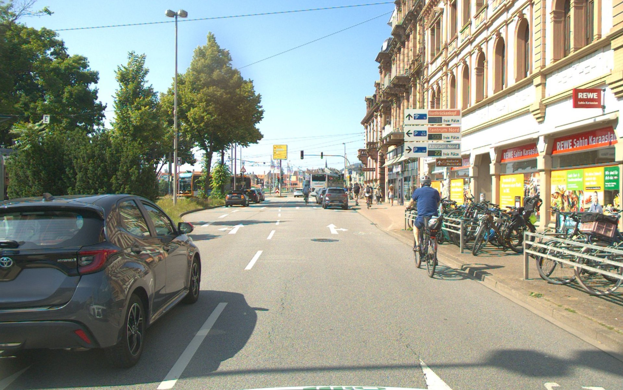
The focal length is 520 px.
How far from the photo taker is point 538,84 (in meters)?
18.1

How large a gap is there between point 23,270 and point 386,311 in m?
4.22

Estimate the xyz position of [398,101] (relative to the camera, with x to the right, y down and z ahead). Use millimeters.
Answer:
(7337, -7680, 46765)

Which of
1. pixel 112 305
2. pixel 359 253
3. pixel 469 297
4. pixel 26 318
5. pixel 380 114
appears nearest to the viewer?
pixel 26 318

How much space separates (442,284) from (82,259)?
6039 mm

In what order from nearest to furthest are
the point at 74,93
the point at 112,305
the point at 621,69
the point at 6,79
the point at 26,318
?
the point at 26,318 < the point at 112,305 < the point at 621,69 < the point at 6,79 < the point at 74,93

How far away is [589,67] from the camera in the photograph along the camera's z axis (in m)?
15.2

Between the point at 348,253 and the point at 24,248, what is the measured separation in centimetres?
918

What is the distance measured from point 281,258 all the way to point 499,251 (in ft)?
17.0

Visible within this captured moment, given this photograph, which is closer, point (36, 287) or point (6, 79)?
point (36, 287)

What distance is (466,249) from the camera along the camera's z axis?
503 inches

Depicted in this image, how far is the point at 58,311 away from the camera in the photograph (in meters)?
3.62

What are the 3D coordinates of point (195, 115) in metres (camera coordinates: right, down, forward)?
(-9.42, -5.68, 40.86)

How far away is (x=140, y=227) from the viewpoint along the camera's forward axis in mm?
5206

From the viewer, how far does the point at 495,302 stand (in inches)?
284

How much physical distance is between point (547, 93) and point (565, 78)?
1.31 metres

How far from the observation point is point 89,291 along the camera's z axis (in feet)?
12.7

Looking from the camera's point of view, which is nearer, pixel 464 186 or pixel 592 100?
pixel 592 100

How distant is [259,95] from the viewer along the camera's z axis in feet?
149

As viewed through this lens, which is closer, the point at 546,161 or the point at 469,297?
the point at 469,297

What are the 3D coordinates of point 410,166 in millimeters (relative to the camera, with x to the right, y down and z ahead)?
(6981, -1768, 39037)

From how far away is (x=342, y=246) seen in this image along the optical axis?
13.6 metres

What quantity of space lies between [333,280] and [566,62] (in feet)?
39.2
